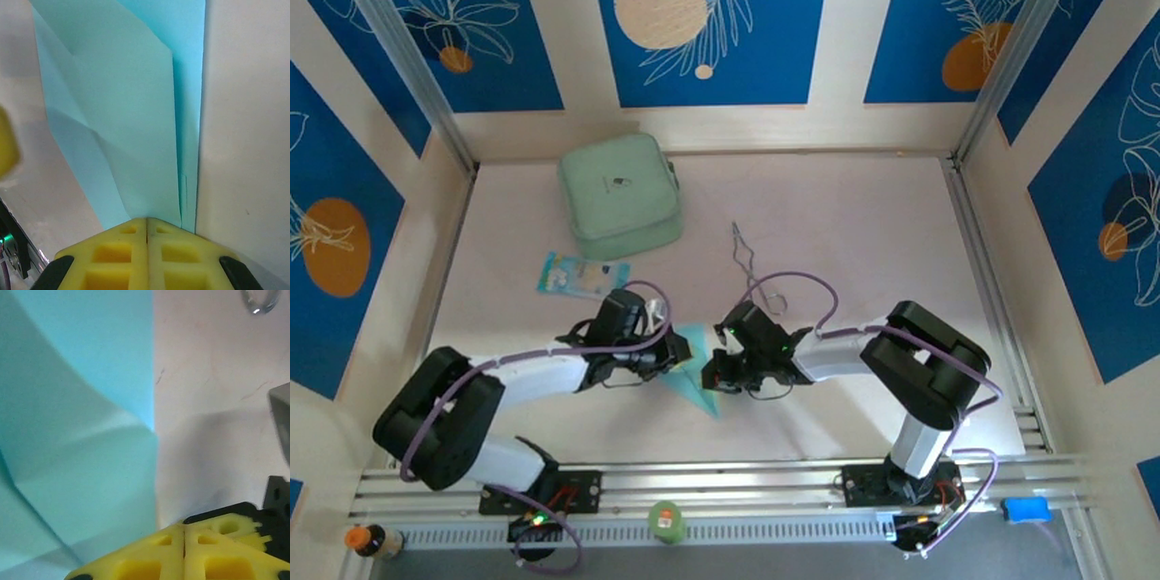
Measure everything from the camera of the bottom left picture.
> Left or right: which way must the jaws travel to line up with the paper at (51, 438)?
Left.
